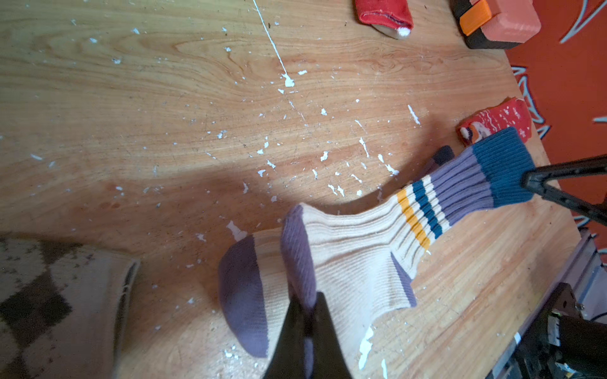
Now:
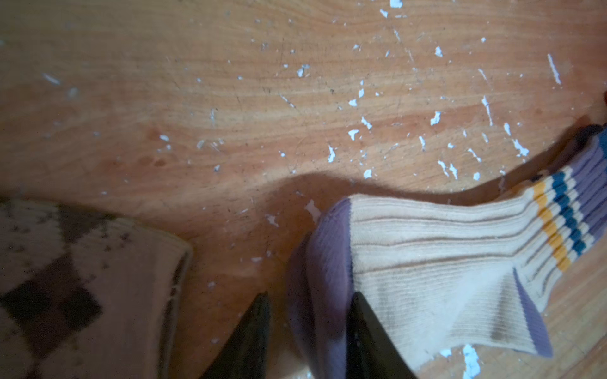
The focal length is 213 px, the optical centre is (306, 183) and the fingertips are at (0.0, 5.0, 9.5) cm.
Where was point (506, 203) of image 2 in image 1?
[378, 208]
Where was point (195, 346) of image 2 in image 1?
[142, 333]
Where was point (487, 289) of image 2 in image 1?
[381, 270]
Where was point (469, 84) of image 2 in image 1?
[348, 131]
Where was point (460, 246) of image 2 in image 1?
[357, 242]
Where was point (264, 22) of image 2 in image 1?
[192, 106]
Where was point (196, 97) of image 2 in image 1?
[143, 159]
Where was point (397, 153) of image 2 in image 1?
[296, 183]
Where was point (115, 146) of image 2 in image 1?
[82, 197]
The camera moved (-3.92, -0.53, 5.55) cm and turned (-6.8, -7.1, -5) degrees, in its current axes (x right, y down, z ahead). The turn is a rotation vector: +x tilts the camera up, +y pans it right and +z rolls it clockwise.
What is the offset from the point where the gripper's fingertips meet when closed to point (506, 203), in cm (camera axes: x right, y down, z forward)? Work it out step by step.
Match in image 1: (378, 208)
Lens distortion: small
Without the rotation = (378, 208) rotated by (6.8, 7.1, 5) degrees = (407, 191)
Parallax in x = 407 - 506 = -99 px
Pixels from centre = 407 - 306 = 101 px
Depth = (focal length * move right - pixels from centre * move ahead) / parallax = (213 * (-3.92) - 101 * 5.55) / (-99) = (-834.96 - 560.55) / (-99) = -1395.51 / (-99) = 14.1 cm
Right of the camera = (x - centre x) * depth / focal length = (506 - 306) * 14.1 / 213 = 13.2 cm
Down from the camera = (y - centre y) * depth / focal length = (203 - 183) * 14.1 / 213 = 1.3 cm
Offset = (right, down, depth) - fingertips = (13.2, 1.3, 14.1) - (0.0, 5.0, 9.5) = (13.2, -3.7, 4.6) cm
Between the fingers? no
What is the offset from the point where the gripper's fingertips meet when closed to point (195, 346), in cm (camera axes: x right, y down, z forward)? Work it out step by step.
Match in image 1: (142, 333)
Lens distortion: small
Without the rotation = (142, 333) rotated by (6.8, 7.1, 5) degrees = (180, 277)
Parallax in y = 277 - 346 = -69 px
Pixels from centre = 277 - 183 = 94 px
Depth = (focal length * move down - pixels from centre * move ahead) / parallax = (213 * (-0.53) - 94 * 5.55) / (-69) = (-112.89 - 521.7) / (-69) = -634.59 / (-69) = 9.2 cm
Right of the camera ≈ -4.8 cm
Down from the camera ≈ 6.6 cm
Offset = (right, down, depth) - fingertips = (-4.8, 6.6, 9.2) - (0.0, 5.0, 9.5) = (-4.8, 1.6, -0.3) cm
Between the fingers? maybe
